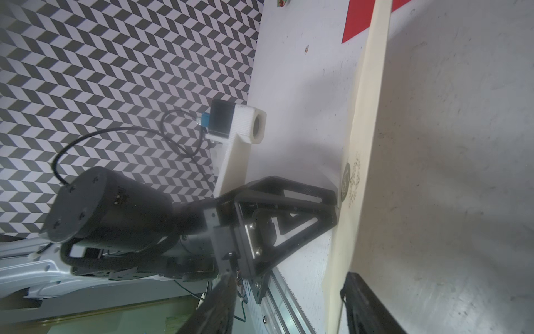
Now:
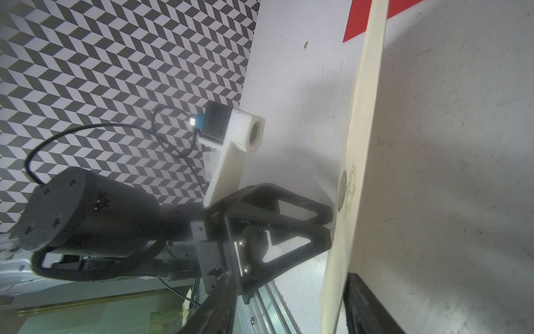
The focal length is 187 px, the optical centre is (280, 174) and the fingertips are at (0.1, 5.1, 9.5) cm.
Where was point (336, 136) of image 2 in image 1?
[338, 134]
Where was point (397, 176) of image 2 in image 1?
[398, 166]
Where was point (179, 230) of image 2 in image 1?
[191, 225]
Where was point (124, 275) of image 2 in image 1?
[141, 272]
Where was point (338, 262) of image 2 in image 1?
[344, 247]
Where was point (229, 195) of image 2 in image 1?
[237, 188]
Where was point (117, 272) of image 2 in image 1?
[136, 263]
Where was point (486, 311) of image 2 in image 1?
[491, 289]
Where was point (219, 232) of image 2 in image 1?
[231, 218]
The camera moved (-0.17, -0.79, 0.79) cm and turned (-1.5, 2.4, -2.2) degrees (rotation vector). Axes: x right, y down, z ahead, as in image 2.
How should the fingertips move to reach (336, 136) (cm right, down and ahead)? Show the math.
Match in image 1: (338, 134)
Lens distortion: small
With the camera's turn undone = (338, 134) rotated by (1.5, -2.4, 2.2) degrees = (331, 131)
Disparity in x = 331 - 336 = -5 px, too small to triangulate
Estimated depth ≈ 19.7 cm
Right of the camera ≈ 5.9 cm
Down from the camera ≈ -3.7 cm
From the fingertips = (right, down, depth) - fingertips = (5.9, -3.7, 19.7) - (0.1, 5.1, 9.5) = (5.8, -8.8, 10.2) cm
Between the fingers? no
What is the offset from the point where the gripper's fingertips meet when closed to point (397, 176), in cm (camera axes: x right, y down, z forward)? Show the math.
Match in image 1: (398, 166)
Lens distortion: small
With the camera's turn undone = (398, 166) rotated by (1.5, -2.4, 2.2) degrees = (388, 166)
Disparity in y = 166 - 176 = -10 px
Pixels from centre = 166 - 174 = -8 px
Depth = (focal length * move down - pixels from centre * move ahead) / disparity = (187 * (-0.79) - (-8) * 0.79) / (-10) = (-147.73 - (-6.32)) / (-10) = -141.41 / (-10) = 14.1 cm
Right of the camera = (x - centre x) * depth / focal length = (397 - 280) * 14.1 / 187 = 8.8 cm
Down from the camera = (y - centre y) * depth / focal length = (176 - 174) * 14.1 / 187 = 0.2 cm
From the fingertips = (right, down, depth) - fingertips = (8.8, 0.2, 14.1) - (0.1, 5.1, 9.5) = (8.7, -4.9, 4.6) cm
Between the fingers? no
